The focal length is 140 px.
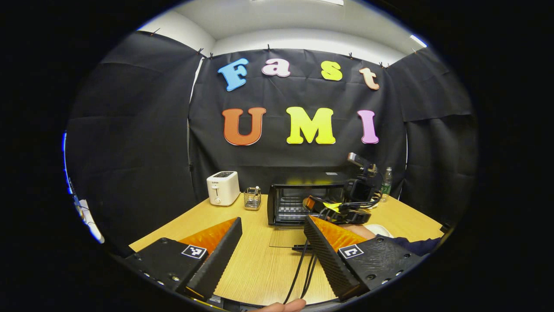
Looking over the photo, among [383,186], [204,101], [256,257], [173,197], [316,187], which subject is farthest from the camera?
[204,101]

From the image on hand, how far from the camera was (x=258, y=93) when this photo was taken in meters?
0.882

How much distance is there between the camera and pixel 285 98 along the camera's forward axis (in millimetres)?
883

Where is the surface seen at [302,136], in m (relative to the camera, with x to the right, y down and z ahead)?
(0.165, -0.142, 0.866)

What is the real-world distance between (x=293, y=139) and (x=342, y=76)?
0.772 meters

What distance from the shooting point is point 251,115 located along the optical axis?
34.34 inches

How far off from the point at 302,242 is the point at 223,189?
0.413 meters

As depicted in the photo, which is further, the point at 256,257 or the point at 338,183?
the point at 338,183

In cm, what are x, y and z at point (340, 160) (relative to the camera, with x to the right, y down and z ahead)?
(41.7, 3.0, 83.9)

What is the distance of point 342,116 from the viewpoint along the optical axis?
861 millimetres

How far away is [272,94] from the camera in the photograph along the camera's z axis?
0.882 meters

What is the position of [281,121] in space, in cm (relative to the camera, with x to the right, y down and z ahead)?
(3.0, -25.2, 87.0)

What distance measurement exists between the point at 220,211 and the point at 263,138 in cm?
55.3

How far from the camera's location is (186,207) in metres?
0.769

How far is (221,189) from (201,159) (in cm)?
44.8

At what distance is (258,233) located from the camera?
0.396 meters

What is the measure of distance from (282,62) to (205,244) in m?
1.233

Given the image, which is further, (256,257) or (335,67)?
(335,67)

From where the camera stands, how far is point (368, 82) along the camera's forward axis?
82.1cm

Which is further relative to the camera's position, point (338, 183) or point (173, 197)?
point (173, 197)

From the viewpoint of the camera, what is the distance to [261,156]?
86.6 cm

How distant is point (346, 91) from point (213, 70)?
3.575 ft

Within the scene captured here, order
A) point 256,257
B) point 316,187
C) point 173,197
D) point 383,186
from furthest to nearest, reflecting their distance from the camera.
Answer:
point 173,197
point 383,186
point 316,187
point 256,257
